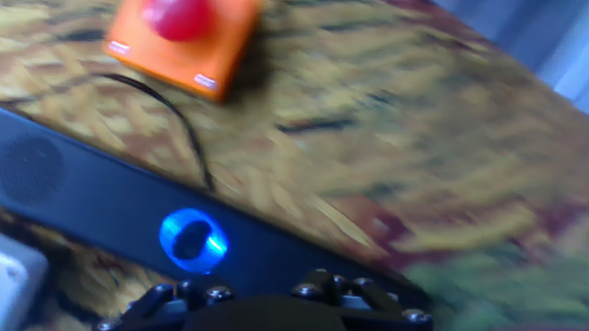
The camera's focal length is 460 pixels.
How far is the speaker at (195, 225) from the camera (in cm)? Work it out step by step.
Actual size: about 5.7 cm
Edge pixels: (173, 277), (208, 196)
Size in the image = sqrt((208 - 173)^2 + (277 - 196)^2) = 88 px
Depth = focal length * actual size / size in the image = 460 * 5.7 / 88 = 29.8 cm
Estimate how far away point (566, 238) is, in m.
0.355
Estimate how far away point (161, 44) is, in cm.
28.9
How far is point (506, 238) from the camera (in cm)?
35.4
